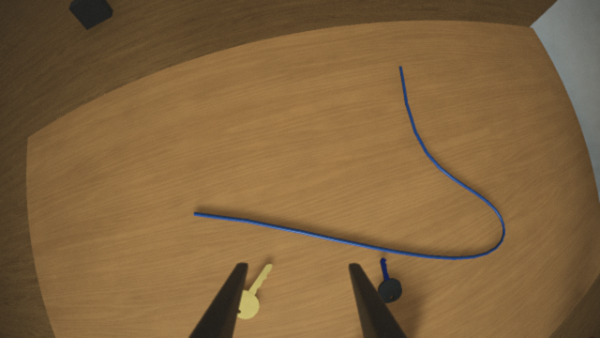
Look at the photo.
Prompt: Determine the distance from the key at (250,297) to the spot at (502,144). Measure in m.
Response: 0.338 meters.

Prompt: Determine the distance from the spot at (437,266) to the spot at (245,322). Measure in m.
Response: 0.196 meters.

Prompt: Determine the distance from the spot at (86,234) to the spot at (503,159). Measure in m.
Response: 0.499 meters.

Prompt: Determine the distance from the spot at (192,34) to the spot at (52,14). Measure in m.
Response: 1.626 meters.

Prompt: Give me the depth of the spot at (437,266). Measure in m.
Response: 0.226 meters.

